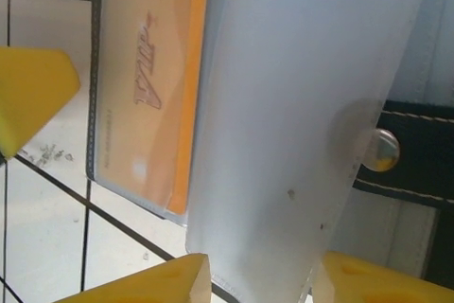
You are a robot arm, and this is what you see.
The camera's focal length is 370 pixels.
With x increasing rightward, is the step dx from the image centre to the beige credit card at 153,10 positive?
no

Suppose a robot must pull the beige credit card at 153,10, not push it, so it lines up with the image centre. Which side of the beige credit card at 153,10 should the gripper hold, right or left?
right

